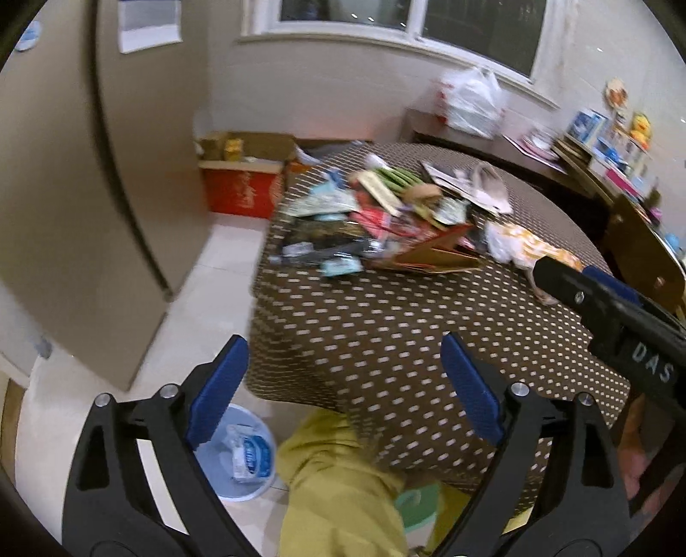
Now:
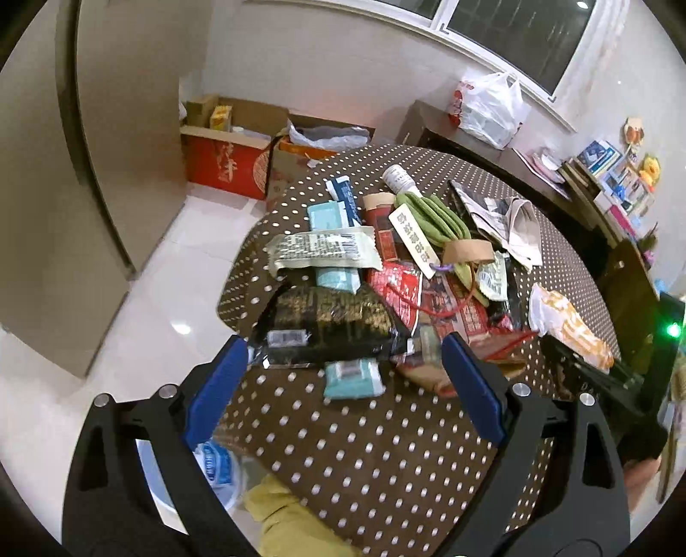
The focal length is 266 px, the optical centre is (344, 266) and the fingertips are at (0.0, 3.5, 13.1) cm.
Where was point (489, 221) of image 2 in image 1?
[453, 183]
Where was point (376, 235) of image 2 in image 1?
[356, 195]
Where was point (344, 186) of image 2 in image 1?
[336, 173]
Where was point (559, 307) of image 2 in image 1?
[515, 234]
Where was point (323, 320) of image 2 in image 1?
[318, 234]
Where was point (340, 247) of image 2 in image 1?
[330, 201]
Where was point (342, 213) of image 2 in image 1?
[332, 185]
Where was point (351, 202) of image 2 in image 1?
[340, 181]
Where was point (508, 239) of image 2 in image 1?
[473, 194]
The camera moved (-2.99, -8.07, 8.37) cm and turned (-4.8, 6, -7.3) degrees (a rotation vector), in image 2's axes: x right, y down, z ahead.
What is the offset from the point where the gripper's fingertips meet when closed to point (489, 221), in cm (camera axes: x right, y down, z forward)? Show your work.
In image 1: (453, 183)
Lens distortion: large, but it mostly cancels out here
With the camera's turn undone = (453, 183) rotated by (4.8, -6, 7.3) degrees = (435, 174)
Parallax in x = 435 − 489 = -54 px
Pixels from centre = 435 − 344 = 91 px
Depth = (focal length × move right − pixels from centre × move ahead) / parallax = (266 × (-2.99) − 91 × 8.37) / (-54) = (-795.34 − 761.67) / (-54) = -1557.01 / (-54) = 28.8 cm
Right of the camera ≈ 17.7 cm
Down from the camera ≈ -5.5 cm
Offset = (right, down, depth) − fingertips = (17.7, -5.5, 28.8) − (0.0, 3.5, 13.1) = (17.7, -9.0, 15.7) cm
Between the fingers? no
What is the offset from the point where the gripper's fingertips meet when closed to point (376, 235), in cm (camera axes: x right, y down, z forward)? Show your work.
In image 1: (356, 195)
Lens distortion: small
With the camera's turn undone = (356, 195) rotated by (4.8, -6, 7.3) degrees = (339, 171)
Parallax in y = 171 − 235 = -64 px
Pixels from centre = 171 − 266 = -95 px
Depth = (focal length × move down − pixels from centre × move ahead) / parallax = (266 × (-8.07) − (-95) × 8.37) / (-64) = (-2146.62 − (-795.15)) / (-64) = -1351.47 / (-64) = 21.1 cm
Right of the camera = (x − centre x) × depth / focal length = (376 − 344) × 21.1 / 266 = 2.5 cm
Down from the camera = (y − centre y) × depth / focal length = (235 − 266) × 21.1 / 266 = -2.5 cm
Offset = (right, down, depth) − fingertips = (2.5, -2.5, 21.1) − (0.0, 3.5, 13.1) = (2.5, -6.0, 8.0) cm
Between the fingers? no
